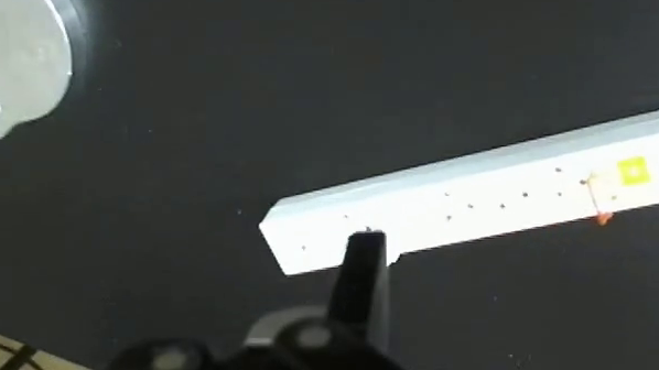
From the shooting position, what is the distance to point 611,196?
19.97 inches

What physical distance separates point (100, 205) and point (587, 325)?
42.5 centimetres

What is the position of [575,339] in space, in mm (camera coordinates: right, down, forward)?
(197, 125, 628)

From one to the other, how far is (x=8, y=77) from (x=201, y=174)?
16.7 cm

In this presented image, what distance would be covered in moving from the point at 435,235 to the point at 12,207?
1.332 feet

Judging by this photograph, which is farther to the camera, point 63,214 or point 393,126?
point 63,214

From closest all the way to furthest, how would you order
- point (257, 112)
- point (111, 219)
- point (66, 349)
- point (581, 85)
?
point (581, 85), point (257, 112), point (111, 219), point (66, 349)

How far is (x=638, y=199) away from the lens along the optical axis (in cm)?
50.2

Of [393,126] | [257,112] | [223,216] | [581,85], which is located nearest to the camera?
[581,85]

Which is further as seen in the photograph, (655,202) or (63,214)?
(63,214)

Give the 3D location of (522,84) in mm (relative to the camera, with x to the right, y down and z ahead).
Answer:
(131, -69, 535)

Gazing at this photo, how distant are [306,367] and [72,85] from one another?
2.008 feet

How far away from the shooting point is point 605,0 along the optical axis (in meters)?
0.487

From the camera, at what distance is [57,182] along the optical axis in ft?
2.438

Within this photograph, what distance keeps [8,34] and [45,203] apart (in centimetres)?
16.3

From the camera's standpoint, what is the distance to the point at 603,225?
568 millimetres

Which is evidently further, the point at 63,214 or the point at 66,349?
the point at 66,349

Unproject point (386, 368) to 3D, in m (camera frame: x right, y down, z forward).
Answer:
(0.008, 0.024, 0.108)

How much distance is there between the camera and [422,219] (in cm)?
58.1

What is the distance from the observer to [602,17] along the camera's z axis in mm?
492

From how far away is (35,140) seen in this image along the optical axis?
0.726 metres

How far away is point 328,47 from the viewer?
57.7 centimetres

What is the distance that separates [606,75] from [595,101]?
2.1cm
